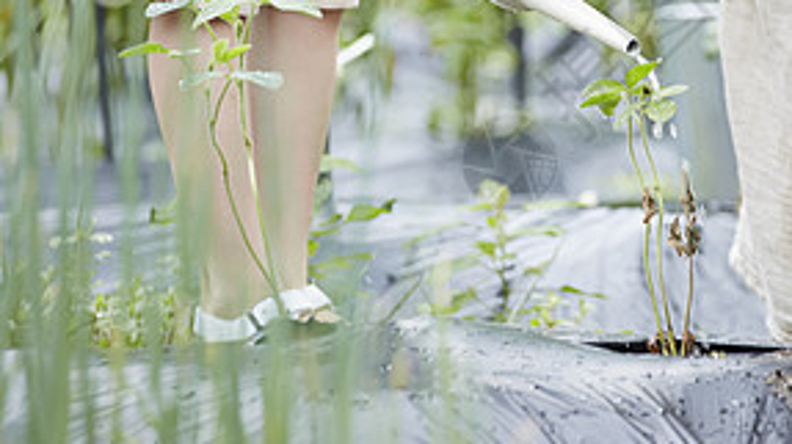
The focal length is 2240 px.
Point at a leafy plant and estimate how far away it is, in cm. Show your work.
Position in the image: (685, 235)
Opposite edges: (630, 67), (682, 354)
Span in the image = √((682 - 630)² + (354 - 67)²) = 292 px
Real span ≈ 20.9 cm
Depth = focal length × real span / span in the image = 2240 × 20.9 / 292 = 160.3 cm
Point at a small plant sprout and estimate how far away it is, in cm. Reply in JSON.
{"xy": [224, 75], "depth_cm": 139.2}
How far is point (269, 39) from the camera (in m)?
1.90
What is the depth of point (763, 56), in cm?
187.2
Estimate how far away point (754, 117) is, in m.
1.88
